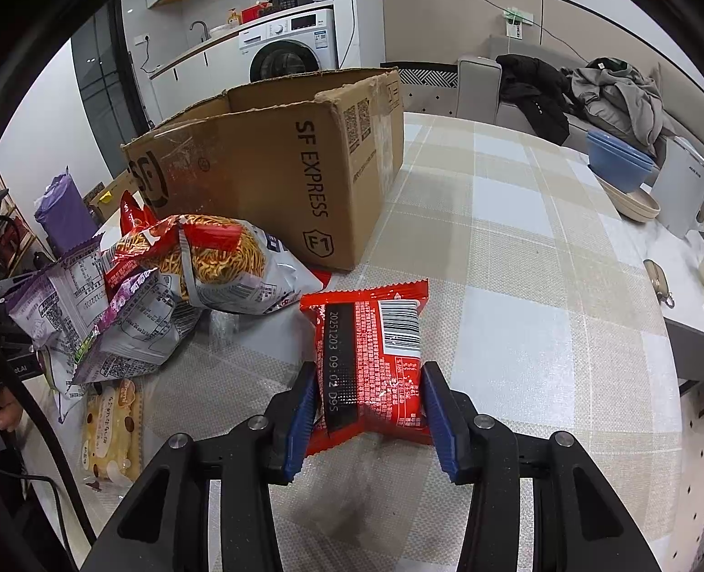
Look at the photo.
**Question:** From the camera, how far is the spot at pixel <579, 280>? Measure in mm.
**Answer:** 159 mm

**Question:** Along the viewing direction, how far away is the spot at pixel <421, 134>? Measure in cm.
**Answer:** 34.5 cm

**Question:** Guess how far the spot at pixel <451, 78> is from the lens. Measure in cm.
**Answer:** 145.7 cm

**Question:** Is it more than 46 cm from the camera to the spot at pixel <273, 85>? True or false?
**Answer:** False

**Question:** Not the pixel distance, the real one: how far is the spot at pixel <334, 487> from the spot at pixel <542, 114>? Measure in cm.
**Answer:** 146.9 cm

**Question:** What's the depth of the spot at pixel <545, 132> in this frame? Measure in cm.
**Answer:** 92.3 cm

